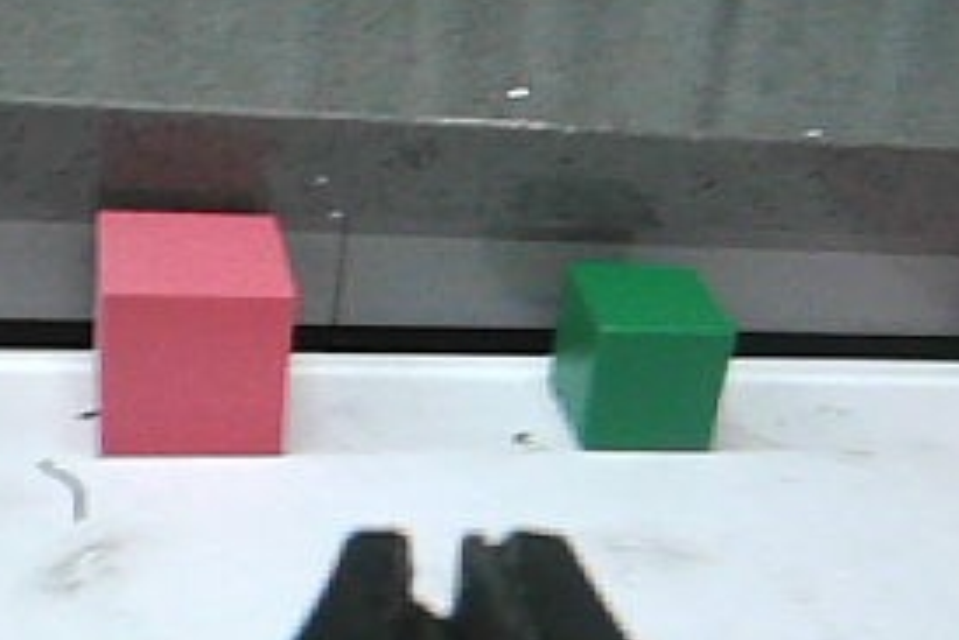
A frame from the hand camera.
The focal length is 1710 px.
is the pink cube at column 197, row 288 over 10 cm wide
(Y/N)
N
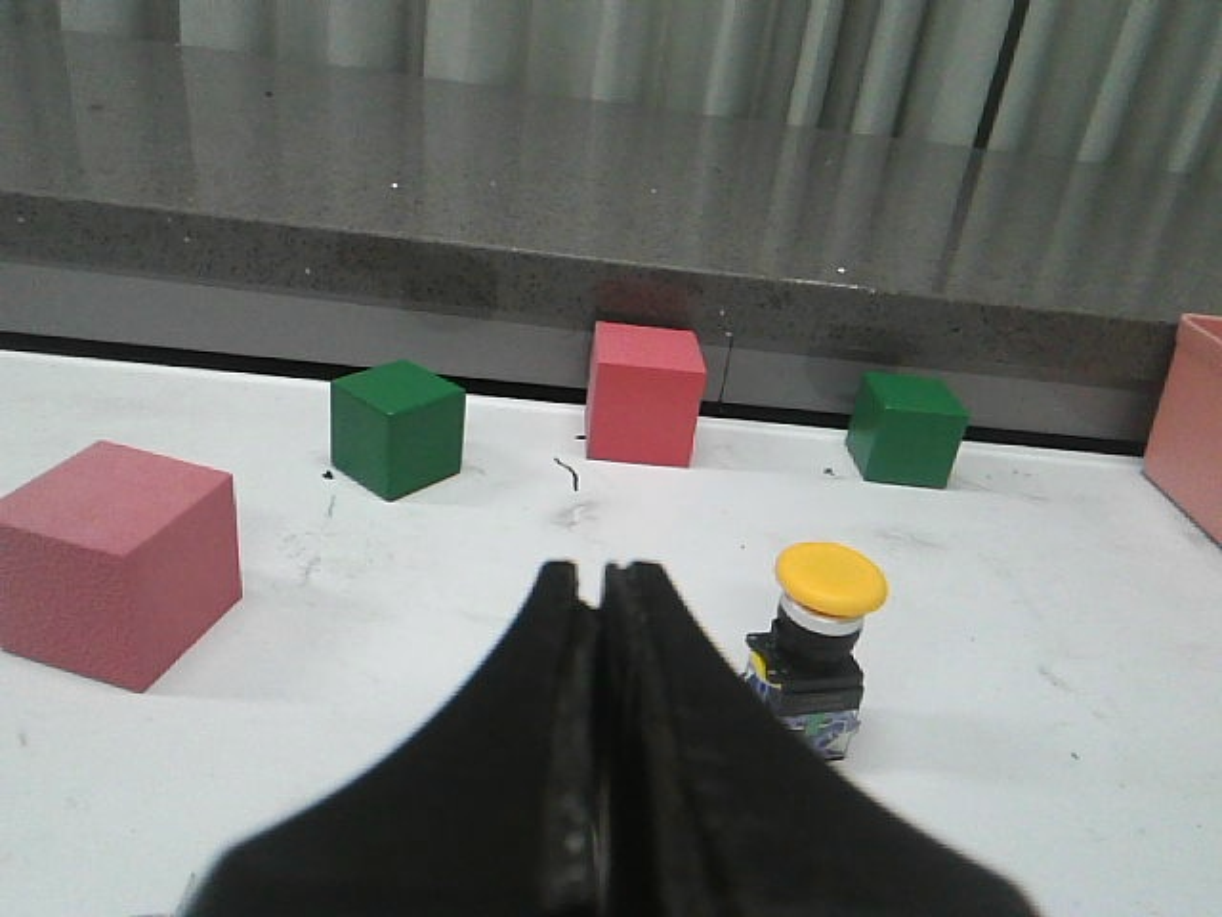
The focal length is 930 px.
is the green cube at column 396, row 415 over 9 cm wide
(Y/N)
N
